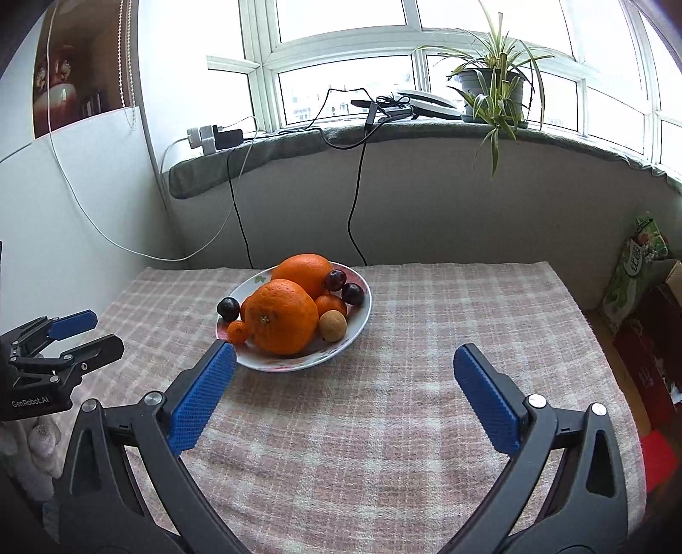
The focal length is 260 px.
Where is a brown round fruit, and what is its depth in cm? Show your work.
Location: (332, 326)
Edges: (332, 310), (332, 341)
Size in pixels = 341 - 310 = 31 px
Physical size: about 3.0 cm
Depth = focal length * physical size / size in pixels = 260 * 3.0 / 31 = 25.2 cm
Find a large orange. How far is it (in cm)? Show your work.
Location: (282, 318)
Edges: (255, 292), (306, 344)
Size in pixels = sqrt((306 - 255)^2 + (344 - 292)^2) = 73 px
Physical size: about 6.8 cm
Depth = focal length * physical size / size in pixels = 260 * 6.8 / 73 = 24.2 cm
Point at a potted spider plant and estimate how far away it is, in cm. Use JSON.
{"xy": [498, 83], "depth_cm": 25.0}
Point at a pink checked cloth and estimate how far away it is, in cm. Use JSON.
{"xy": [365, 451], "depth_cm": 16.7}
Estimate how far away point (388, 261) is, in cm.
51.1
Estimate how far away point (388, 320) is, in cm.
29.1
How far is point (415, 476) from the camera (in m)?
0.141
